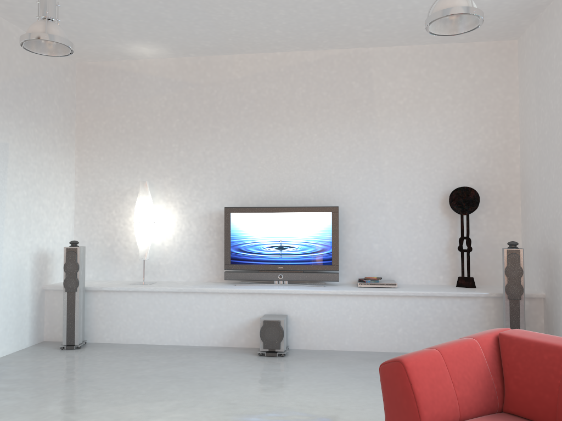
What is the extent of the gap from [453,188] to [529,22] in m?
1.93

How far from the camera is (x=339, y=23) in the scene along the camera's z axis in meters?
5.20

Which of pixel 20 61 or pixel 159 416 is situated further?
pixel 20 61

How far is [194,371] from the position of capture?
4.46 m

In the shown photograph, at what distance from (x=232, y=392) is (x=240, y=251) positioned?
2.11 m

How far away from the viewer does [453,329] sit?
200 inches

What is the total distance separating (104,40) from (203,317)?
133 inches

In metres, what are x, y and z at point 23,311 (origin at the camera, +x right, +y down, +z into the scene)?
(-2.82, 1.11, 5.34)

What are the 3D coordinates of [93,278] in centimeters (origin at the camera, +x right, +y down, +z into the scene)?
(-242, 88, 627)

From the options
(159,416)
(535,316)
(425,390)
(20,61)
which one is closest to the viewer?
(425,390)

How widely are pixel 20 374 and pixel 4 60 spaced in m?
3.16

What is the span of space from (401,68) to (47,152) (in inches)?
171

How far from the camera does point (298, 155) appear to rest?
5967 millimetres

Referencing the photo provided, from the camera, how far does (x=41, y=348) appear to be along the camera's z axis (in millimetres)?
5324

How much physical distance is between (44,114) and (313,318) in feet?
12.9

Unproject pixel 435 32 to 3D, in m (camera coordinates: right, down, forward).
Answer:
(1.10, -1.27, 3.47)

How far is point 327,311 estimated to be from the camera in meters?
5.26

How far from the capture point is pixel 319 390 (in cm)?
396

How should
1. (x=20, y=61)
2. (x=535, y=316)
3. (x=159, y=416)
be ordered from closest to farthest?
(x=159, y=416), (x=535, y=316), (x=20, y=61)

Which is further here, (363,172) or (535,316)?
(363,172)

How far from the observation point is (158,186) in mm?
6196

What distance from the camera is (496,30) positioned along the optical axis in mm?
5386

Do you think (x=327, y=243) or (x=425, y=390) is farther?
(x=327, y=243)
